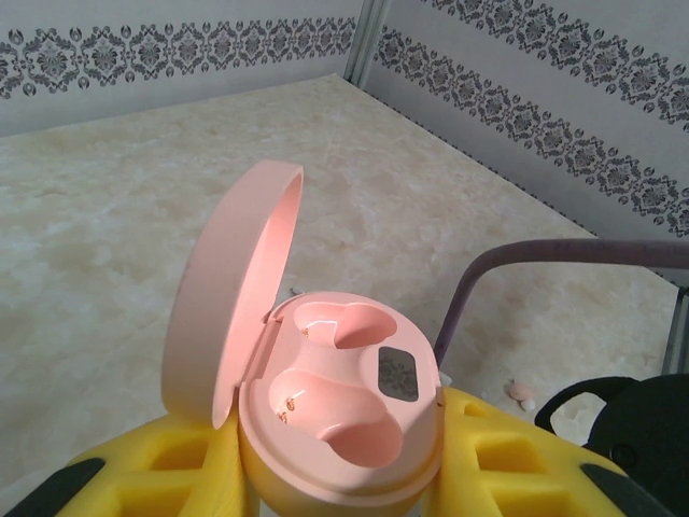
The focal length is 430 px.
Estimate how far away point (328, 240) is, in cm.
49.3
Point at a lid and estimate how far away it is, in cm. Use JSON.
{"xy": [235, 266], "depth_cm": 5.9}
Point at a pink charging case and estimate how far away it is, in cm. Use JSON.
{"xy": [328, 374], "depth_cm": 8.5}
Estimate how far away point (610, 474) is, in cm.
6.0
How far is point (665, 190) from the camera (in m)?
0.647
